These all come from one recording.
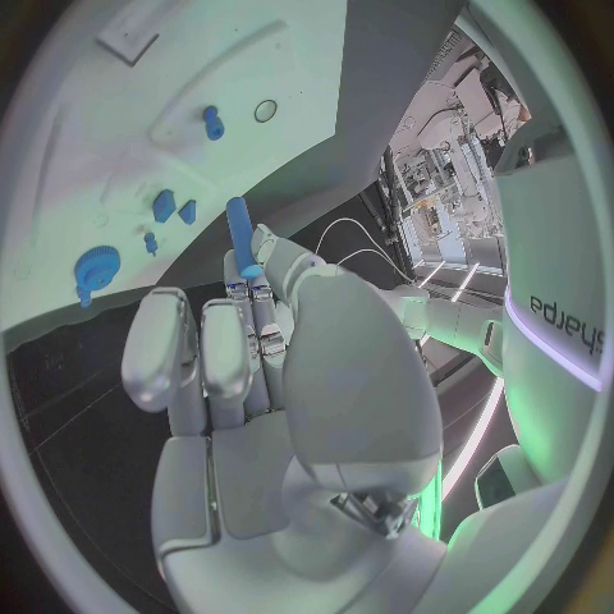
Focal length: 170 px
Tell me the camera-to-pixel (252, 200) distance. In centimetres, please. 26.6 cm
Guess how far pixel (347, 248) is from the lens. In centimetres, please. 64.5 cm
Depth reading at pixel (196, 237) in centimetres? 25.4 cm
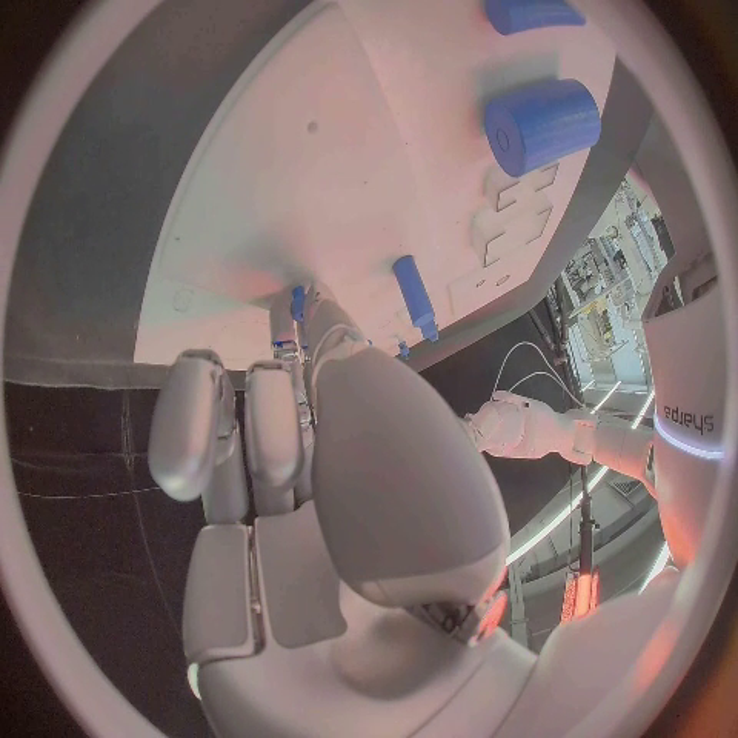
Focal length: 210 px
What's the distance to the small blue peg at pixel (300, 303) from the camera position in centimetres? 12.2 cm
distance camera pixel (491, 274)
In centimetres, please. 21.3 cm
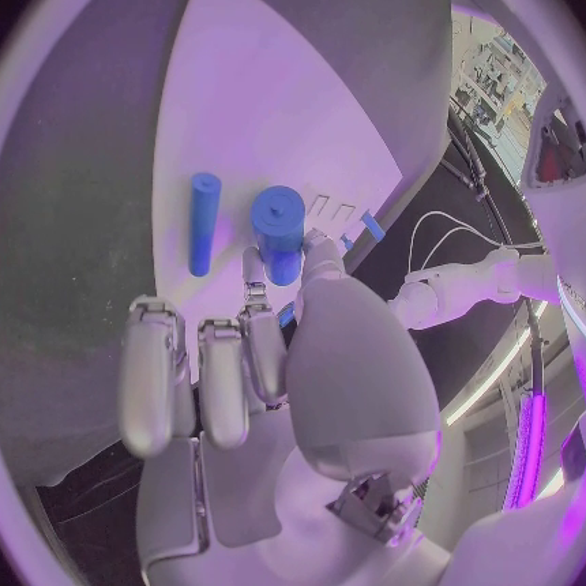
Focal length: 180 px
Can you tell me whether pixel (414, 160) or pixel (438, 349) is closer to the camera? pixel (414, 160)
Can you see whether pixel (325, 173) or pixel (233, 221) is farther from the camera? pixel (325, 173)
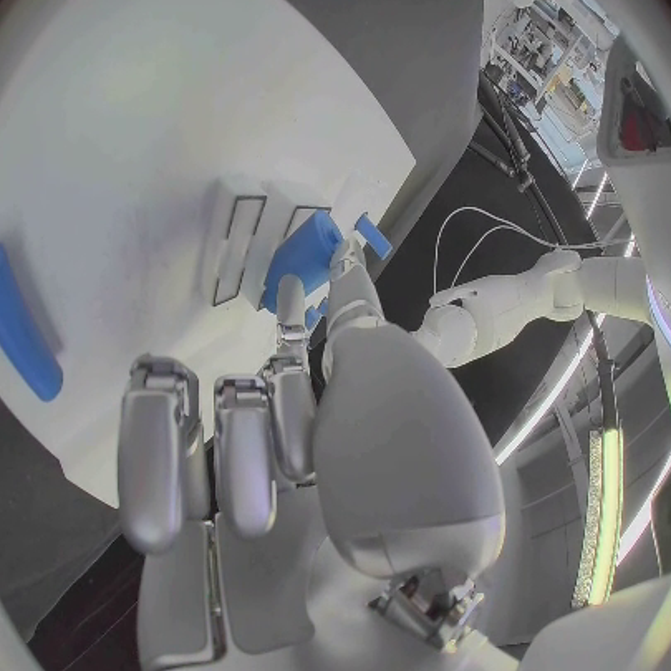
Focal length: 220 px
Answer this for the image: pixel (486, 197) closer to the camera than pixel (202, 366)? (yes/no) no
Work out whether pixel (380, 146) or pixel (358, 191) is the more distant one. pixel (358, 191)
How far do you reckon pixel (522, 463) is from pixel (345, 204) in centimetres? 354.1 cm
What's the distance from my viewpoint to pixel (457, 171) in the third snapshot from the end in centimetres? 9.2 cm
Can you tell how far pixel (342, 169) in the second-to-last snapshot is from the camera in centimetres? 15.0 cm
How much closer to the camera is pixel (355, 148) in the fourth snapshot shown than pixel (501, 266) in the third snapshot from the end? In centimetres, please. 6.4 cm
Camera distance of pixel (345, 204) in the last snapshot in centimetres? 18.5 cm
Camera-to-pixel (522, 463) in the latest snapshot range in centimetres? 219.3 cm
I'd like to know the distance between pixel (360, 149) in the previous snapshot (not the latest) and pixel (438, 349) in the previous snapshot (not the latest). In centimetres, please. 109.8 cm
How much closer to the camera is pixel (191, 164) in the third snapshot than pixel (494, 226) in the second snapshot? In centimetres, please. 5.5 cm
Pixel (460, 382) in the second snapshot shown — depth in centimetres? 71.6 cm
